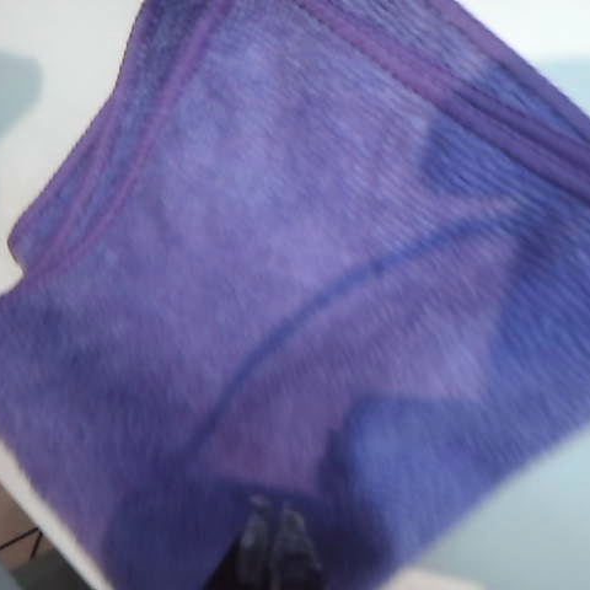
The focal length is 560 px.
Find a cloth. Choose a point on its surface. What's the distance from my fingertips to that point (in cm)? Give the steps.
Where the fingertips would meet: pixel (278, 510), depth ≈ 9.6 cm
Cloth: pixel (336, 283), depth ≈ 14.5 cm
Ahead = object depth - fingertip depth = 14.5 - 9.6 = 4.9 cm
Right of the fingertips ≈ 1.0 cm
Down from the fingertips ≈ -4.0 cm
Distance = √(ahead² + right² + down²) = √(4.9² + 1.0² + (-4.0)²) = 6.4 cm
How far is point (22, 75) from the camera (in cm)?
18.4
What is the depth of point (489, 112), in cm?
12.3
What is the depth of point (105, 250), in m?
0.169
